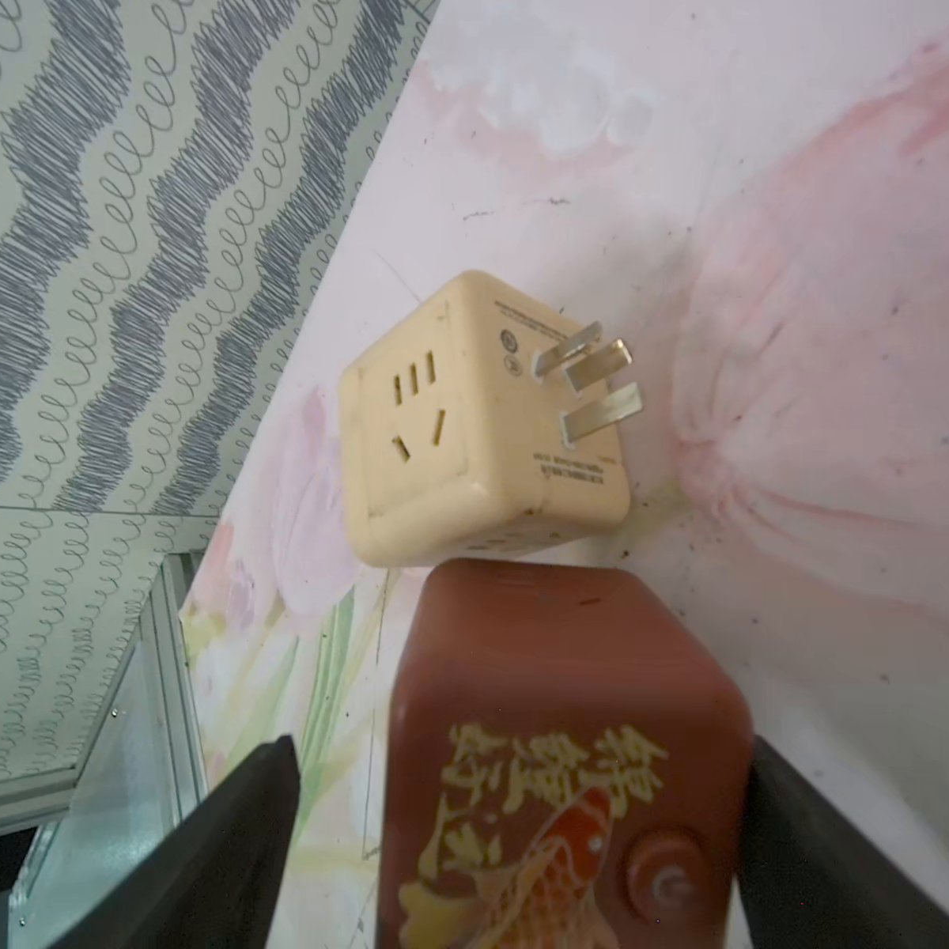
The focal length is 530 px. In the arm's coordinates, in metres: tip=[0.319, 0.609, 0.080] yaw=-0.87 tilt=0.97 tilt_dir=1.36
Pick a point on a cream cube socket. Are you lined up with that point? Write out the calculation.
Cream cube socket: at (481, 426)
Spot straight below the gripper: (504, 767)
Offset right in the image ≈ -0.005 m
Offset up in the image ≈ 0.061 m
Image right, in the arm's axes = (cos(yaw), sin(yaw)) = (cos(-0.87), sin(-0.87)) = (0.645, -0.764)
Image up, in the arm's axes = (-sin(yaw), cos(yaw)) = (0.764, 0.645)
Move = offset right × image right + offset up × image up = -0.005 × (0.645, -0.764) + 0.061 × (0.764, 0.645) = (0.043, 0.043) m
New position = tip + move = (0.319, 0.609) + (0.043, 0.043) = (0.362, 0.652) m
Length of the move = √(0.043² + 0.043²) = 0.061 m
Lined up (within 0.02 m)? 0.061 ≥ 0.02, so no
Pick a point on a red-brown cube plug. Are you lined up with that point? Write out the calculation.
Red-brown cube plug: at (571, 740)
Spot straight below the gripper: (504, 767)
Offset right in the image ≈ 0.023 m
Offset up in the image ≈ 0.009 m
Image right, in the arm's axes = (cos(yaw), sin(yaw)) = (cos(-0.87), sin(-0.87)) = (0.645, -0.764)
Image up, in the arm's axes = (-sin(yaw), cos(yaw)) = (0.764, 0.645)
Move = offset right × image right + offset up × image up = 0.023 × (0.645, -0.764) + 0.009 × (0.764, 0.645) = (0.022, -0.012) m
New position = tip + move = (0.319, 0.609) + (0.022, -0.012) = (0.341, 0.597) m
Length of the move = √(0.022² + (-0.012)²) = 0.025 m
Lined up (within 0.02 m)? 0.025 ≥ 0.02, so no
